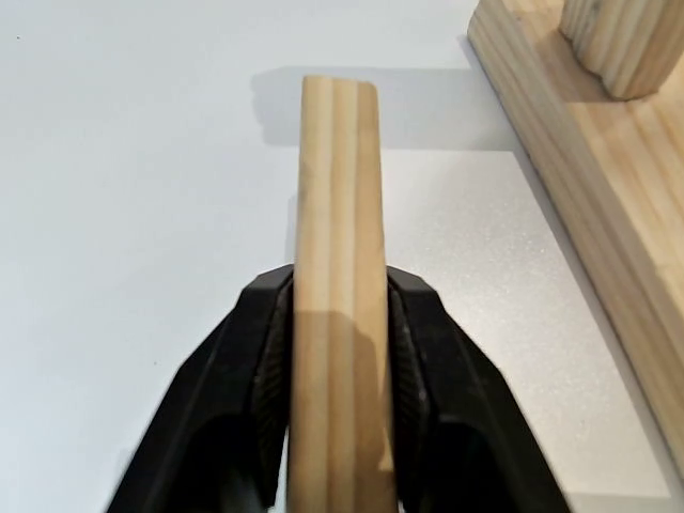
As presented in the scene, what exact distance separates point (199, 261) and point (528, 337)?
13.0 cm

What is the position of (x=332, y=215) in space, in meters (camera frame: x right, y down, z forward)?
(-0.002, -0.014, 0.086)

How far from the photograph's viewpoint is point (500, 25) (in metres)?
0.130

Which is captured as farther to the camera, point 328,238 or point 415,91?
point 415,91

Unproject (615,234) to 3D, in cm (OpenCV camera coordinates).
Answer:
(8.8, -1.0, 10.3)

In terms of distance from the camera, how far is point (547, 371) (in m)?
0.111

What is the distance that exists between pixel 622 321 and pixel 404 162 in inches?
3.77

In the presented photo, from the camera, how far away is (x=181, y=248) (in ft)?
0.454

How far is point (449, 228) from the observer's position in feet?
0.423

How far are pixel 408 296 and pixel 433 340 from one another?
14mm

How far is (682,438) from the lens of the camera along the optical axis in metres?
0.092

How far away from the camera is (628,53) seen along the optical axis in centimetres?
9.4

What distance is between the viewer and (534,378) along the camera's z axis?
4.36 inches

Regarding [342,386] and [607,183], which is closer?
[342,386]

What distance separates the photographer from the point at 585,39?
105 mm

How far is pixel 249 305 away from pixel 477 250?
9.2 centimetres

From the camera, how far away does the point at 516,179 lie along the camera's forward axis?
5.19 inches

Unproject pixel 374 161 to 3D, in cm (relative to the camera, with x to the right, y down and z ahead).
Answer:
(1.0, -3.0, 9.3)

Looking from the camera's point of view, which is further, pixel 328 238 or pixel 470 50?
pixel 470 50

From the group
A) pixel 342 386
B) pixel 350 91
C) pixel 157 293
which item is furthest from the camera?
pixel 157 293

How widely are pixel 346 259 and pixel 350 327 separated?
0.69 inches

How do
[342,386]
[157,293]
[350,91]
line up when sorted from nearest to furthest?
[342,386] → [350,91] → [157,293]
